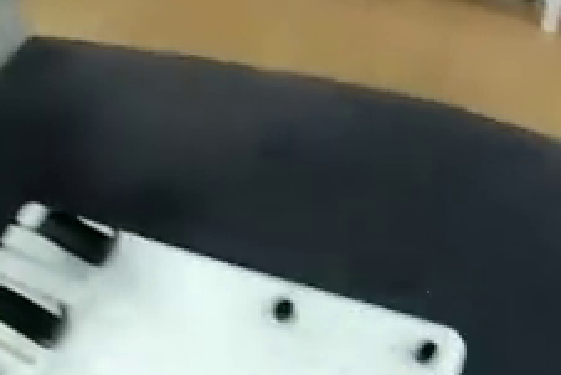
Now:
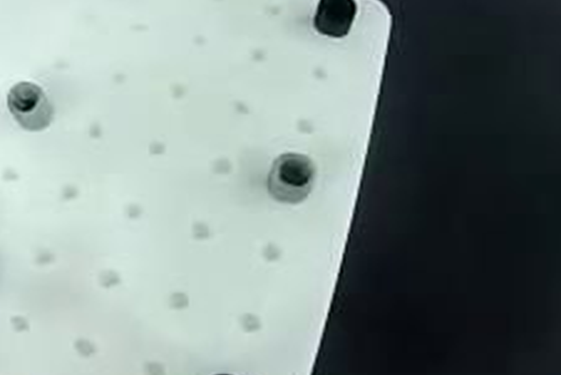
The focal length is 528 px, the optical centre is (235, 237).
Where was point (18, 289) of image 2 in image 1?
out of view
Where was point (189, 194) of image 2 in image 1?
out of view
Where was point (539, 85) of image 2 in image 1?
out of view
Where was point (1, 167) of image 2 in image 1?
out of view
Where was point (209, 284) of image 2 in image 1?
out of view
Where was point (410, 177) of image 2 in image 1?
out of view
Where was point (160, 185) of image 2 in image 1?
out of view
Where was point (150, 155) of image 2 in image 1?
out of view
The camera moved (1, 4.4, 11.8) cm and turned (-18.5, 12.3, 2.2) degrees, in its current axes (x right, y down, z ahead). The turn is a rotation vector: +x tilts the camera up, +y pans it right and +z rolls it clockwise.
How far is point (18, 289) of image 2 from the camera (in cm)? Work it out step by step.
Match in image 1: out of view, so can't triangulate
Depth ≈ 14.0 cm
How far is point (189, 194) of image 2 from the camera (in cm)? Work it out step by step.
Match in image 1: out of view, so can't triangulate
Depth ≈ 14.9 cm
